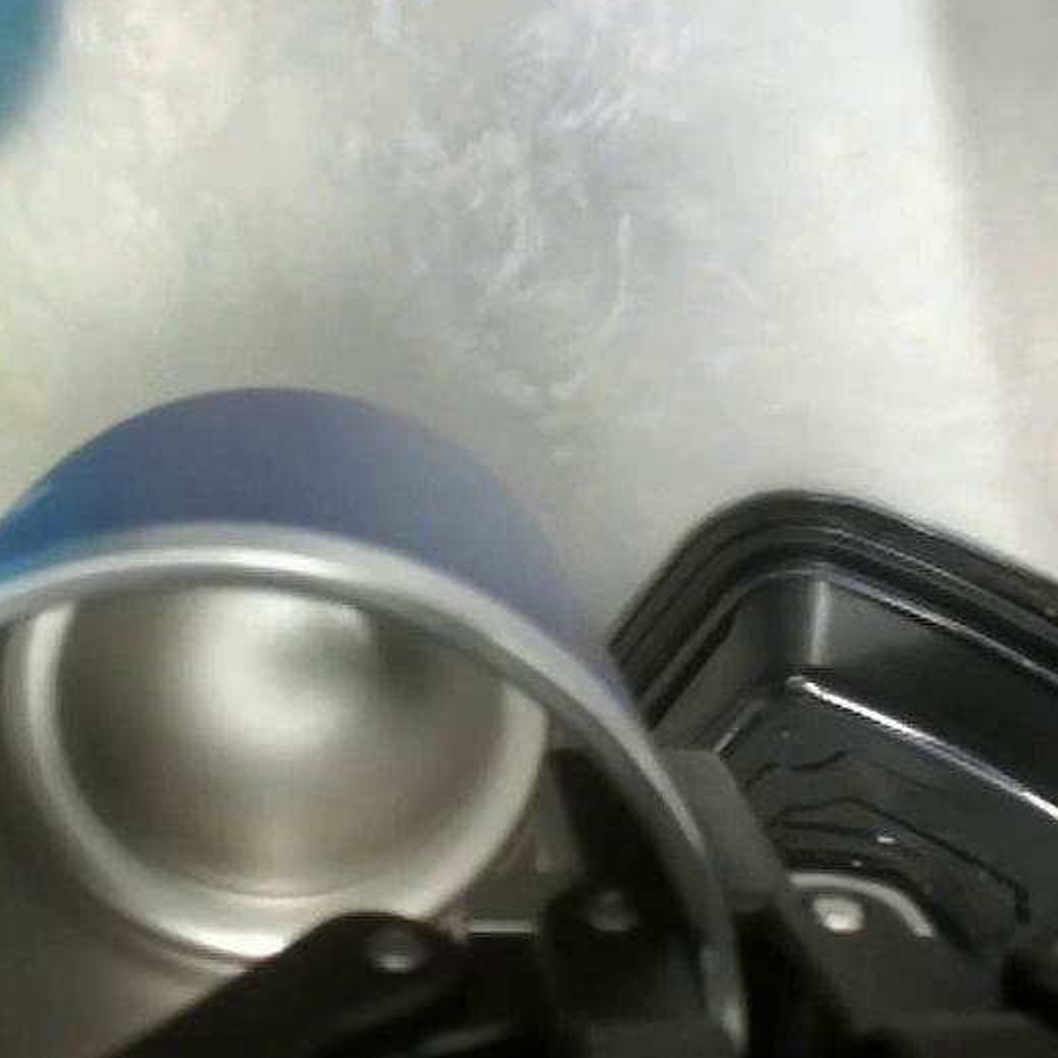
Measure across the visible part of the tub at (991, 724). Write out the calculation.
Real span ≈ 7.9 cm
Opposite edges: (866, 872), (1009, 562)
Span in the image = √((1009 - 866)² + (872 - 562)²) = 341 px
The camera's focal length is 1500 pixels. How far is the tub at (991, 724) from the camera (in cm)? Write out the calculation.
Depth = focal length × real span / span in the image = 1500 × 7.9 / 341 = 34.8 cm
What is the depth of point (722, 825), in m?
0.148
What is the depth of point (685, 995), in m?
0.116
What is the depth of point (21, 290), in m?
0.380
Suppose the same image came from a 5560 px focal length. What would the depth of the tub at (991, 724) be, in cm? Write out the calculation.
Depth = focal length × real span / span in the image = 5560 × 7.9 / 341 = 128.8 cm
